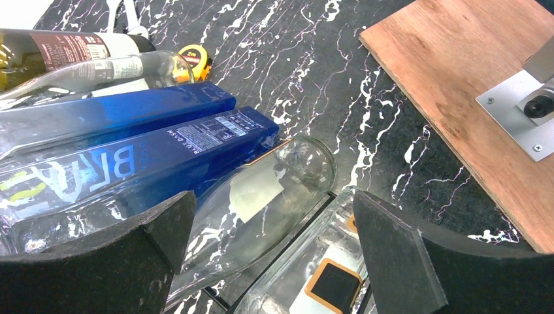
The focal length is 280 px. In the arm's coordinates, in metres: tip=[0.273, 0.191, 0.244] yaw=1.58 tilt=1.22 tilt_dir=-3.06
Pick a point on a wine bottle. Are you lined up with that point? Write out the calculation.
Wine bottle: at (260, 199)
Where the gripper would land if lowered straight down: (302, 225)
Error right in the image ≈ -0.033 m
Error up in the image ≈ 0.019 m
Image right, in the arm's axes = (cos(yaw), sin(yaw)) = (cos(1.58), sin(1.58)) = (-0.009, 1.000)
Image up, in the arm's axes = (-sin(yaw), cos(yaw)) = (-1.000, -0.009)
Move = error right × image right + error up × image up = -0.033 × (-0.009, 1.000) + 0.019 × (-1.000, -0.009) = (-0.019, -0.033) m
Goal = tip + move = (0.273, 0.191) + (-0.019, -0.033) = (0.254, 0.158) m
Distance to move = √((-0.019)² + (-0.033)²) = 0.038 m
Lined up (within 0.02 m)? 0.038 ≥ 0.02, so no
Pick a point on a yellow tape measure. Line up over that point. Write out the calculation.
Yellow tape measure: at (193, 52)
Where the gripper would land if lowered straight down: (302, 225)
Error right in the image ≈ -0.171 m
Error up in the image ≈ 0.285 m
Image right, in the arm's axes = (cos(yaw), sin(yaw)) = (cos(1.58), sin(1.58)) = (-0.009, 1.000)
Image up, in the arm's axes = (-sin(yaw), cos(yaw)) = (-1.000, -0.009)
Move = error right × image right + error up × image up = -0.171 × (-0.009, 1.000) + 0.285 × (-1.000, -0.009) = (-0.283, -0.174) m
Goal = tip + move = (0.273, 0.191) + (-0.283, -0.174) = (-0.010, 0.017) m
Distance to move = √((-0.283)² + (-0.174)²) = 0.332 m
Lined up already (within 0.02 m)? 0.332 ≥ 0.02, so no
